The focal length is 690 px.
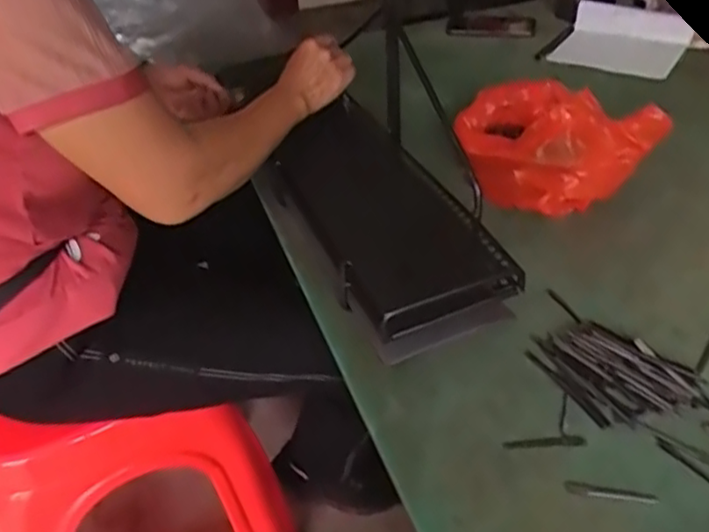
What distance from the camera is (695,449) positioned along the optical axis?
55.4 cm

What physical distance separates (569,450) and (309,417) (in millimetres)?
484

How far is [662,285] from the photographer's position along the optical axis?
0.70 metres

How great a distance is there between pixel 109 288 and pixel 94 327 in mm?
44

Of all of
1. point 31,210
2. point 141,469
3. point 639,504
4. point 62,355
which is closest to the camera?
point 639,504

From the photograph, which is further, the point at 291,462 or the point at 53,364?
the point at 291,462

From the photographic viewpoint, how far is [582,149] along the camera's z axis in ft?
2.34

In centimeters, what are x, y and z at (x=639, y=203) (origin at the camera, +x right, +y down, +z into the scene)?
(33.3, -7.3, 80.3)

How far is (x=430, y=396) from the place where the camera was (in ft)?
1.98

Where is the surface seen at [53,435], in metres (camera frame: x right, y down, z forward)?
(-0.339, 0.192, 0.774)

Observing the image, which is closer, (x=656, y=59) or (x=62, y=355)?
(x=62, y=355)

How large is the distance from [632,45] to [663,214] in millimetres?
437

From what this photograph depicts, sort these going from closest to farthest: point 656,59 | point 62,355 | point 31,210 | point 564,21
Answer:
point 31,210, point 62,355, point 656,59, point 564,21

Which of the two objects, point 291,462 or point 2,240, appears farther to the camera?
point 291,462

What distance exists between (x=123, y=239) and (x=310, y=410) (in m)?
0.36

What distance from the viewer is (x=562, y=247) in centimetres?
74.6

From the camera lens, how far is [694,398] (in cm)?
58.2

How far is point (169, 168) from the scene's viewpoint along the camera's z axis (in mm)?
758

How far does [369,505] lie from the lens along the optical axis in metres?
1.15

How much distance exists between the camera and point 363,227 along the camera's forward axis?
75.5cm

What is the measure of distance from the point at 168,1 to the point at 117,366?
1590 millimetres

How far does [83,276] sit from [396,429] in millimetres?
358

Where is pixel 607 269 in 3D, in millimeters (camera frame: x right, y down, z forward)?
(266, 3, 722)
